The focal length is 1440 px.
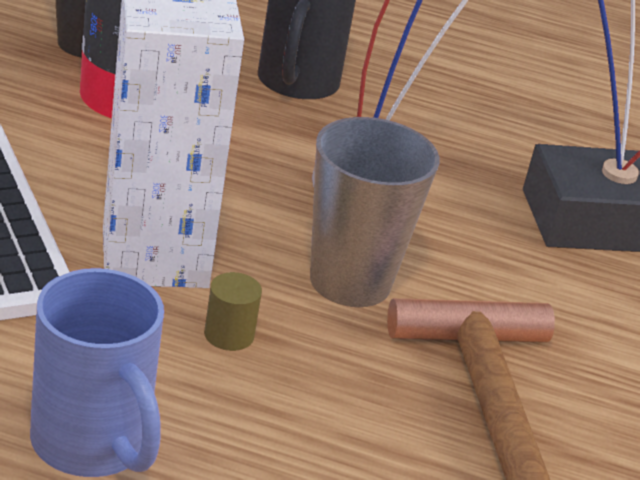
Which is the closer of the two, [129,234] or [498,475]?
[498,475]

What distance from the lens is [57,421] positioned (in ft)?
2.623

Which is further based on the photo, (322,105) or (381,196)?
(322,105)

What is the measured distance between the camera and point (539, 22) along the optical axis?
1400 millimetres

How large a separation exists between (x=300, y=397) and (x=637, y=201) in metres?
0.324

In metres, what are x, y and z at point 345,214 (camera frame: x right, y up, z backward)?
(0.017, 0.017, -0.935)

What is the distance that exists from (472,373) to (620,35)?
1.940 ft

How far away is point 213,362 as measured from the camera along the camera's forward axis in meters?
0.917

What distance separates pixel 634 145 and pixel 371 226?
38.4 cm

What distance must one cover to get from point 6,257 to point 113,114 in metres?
0.117

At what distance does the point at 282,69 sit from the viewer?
115.8 centimetres

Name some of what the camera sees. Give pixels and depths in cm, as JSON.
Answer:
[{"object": "hammer", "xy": [486, 363], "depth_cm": 92.0}, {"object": "cylinder", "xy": [232, 311], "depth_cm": 91.0}]

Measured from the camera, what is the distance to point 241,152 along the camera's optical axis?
1.124 meters

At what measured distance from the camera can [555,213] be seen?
3.490 ft

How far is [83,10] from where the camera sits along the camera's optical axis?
117.6cm

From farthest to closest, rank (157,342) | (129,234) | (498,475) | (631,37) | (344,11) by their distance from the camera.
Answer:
(344,11) → (631,37) → (129,234) → (498,475) → (157,342)

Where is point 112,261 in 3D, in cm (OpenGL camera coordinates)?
(-13.8, -1.4, -95.3)

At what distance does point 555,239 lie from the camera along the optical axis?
1.077m
